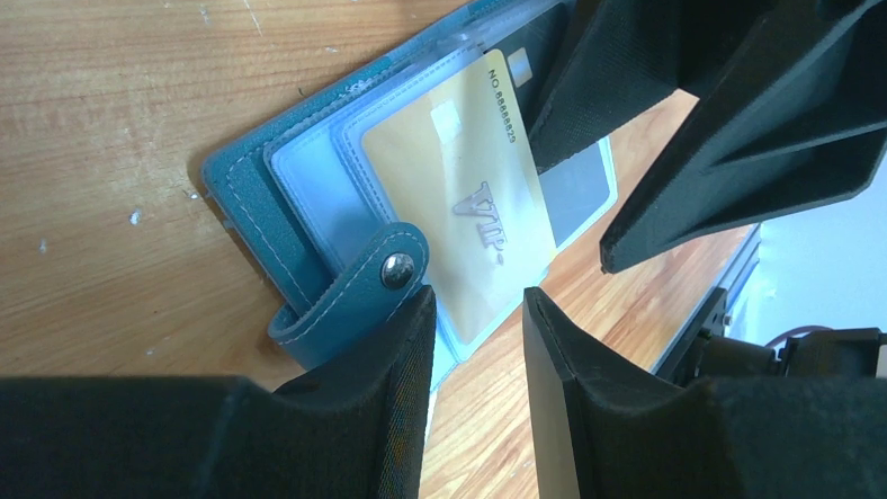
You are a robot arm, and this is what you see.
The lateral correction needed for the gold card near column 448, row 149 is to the left.
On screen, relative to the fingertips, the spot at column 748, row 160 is higher.
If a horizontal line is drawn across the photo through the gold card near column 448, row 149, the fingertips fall below it.
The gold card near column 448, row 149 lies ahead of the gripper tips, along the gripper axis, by 3cm.
